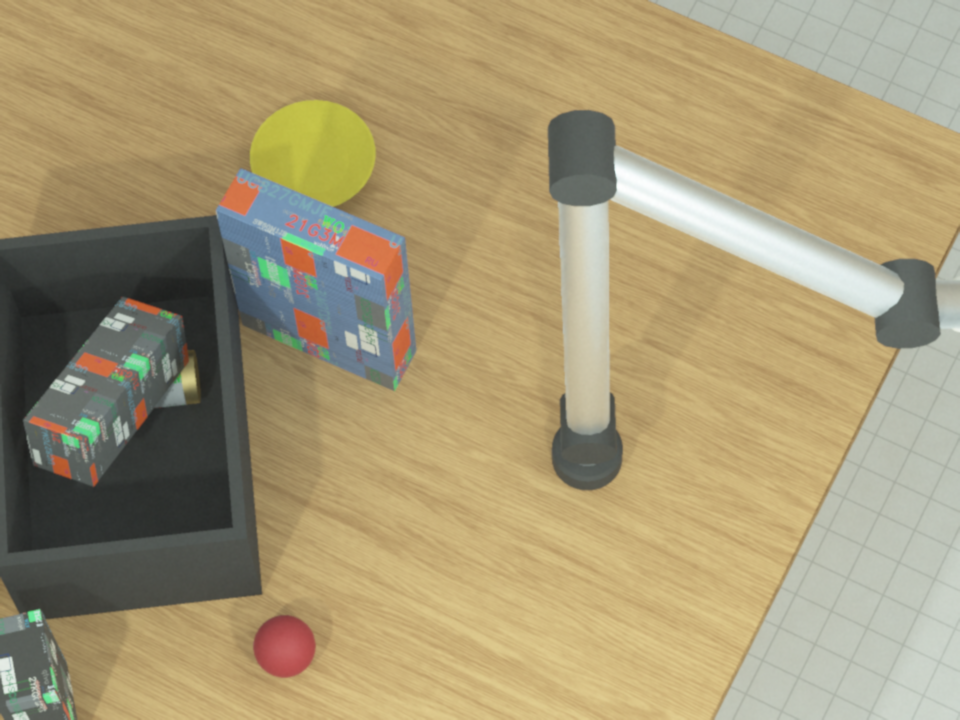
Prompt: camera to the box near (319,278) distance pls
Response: 2.89 m

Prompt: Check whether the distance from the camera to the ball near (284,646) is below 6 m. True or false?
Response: True

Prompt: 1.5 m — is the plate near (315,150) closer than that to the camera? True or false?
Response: False

